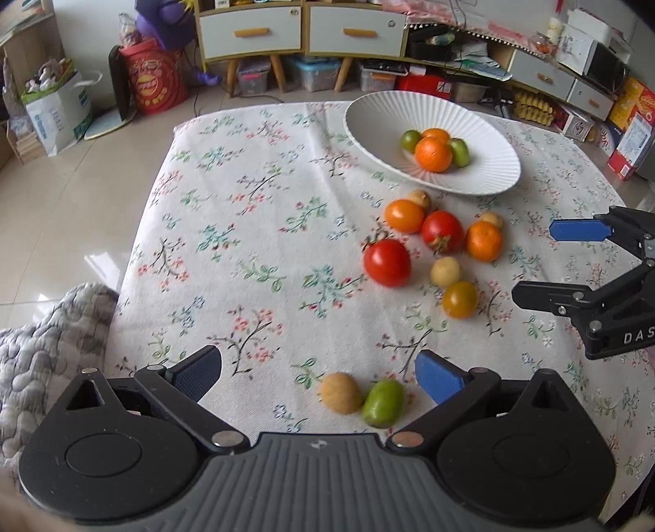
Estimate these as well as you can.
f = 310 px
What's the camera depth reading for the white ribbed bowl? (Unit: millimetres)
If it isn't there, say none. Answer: 317 millimeters.
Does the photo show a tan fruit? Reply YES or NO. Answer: YES.
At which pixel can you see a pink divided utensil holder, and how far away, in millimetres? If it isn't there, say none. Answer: none
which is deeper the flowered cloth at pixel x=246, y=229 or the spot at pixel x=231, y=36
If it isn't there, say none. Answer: The spot at pixel x=231, y=36.
